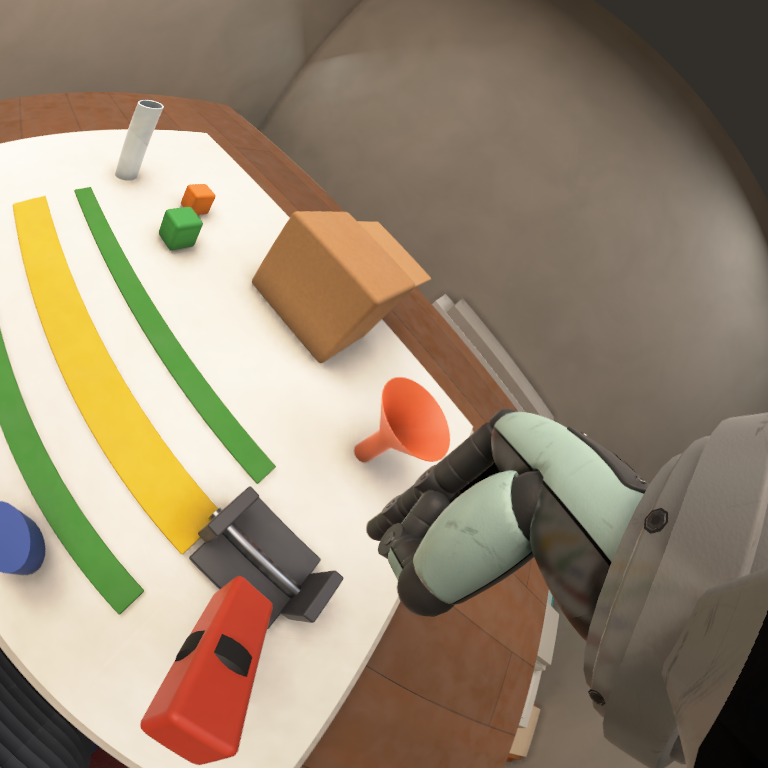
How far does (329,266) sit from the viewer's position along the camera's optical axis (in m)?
0.36

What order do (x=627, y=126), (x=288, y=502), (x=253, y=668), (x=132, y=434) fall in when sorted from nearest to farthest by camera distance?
(x=253, y=668) → (x=132, y=434) → (x=288, y=502) → (x=627, y=126)

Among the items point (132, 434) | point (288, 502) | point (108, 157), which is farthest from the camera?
point (108, 157)

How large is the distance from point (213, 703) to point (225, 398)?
11.18 inches

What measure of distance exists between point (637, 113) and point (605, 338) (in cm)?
125.8

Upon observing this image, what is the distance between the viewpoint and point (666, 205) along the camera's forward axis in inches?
41.29

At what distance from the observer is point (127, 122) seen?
0.43 metres

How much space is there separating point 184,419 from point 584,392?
193.9cm

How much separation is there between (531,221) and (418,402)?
4.985ft

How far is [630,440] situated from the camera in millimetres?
1634

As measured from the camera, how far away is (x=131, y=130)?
0.28 meters

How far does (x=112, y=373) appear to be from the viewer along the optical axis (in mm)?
238

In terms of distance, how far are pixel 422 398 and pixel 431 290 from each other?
5.119 ft

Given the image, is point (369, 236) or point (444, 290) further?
point (444, 290)

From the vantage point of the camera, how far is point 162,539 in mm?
206

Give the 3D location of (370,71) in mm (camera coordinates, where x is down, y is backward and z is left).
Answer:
(-1840, -1329, 79)

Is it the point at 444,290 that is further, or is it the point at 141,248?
the point at 444,290

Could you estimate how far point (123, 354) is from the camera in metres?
0.26

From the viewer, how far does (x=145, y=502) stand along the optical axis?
0.688 ft

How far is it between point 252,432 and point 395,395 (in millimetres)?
160

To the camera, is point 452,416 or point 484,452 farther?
point 452,416

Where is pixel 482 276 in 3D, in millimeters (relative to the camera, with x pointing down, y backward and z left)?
(-580, -1667, -531)

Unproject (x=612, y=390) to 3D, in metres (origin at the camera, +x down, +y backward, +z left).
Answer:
(0.037, -1.584, -1.310)
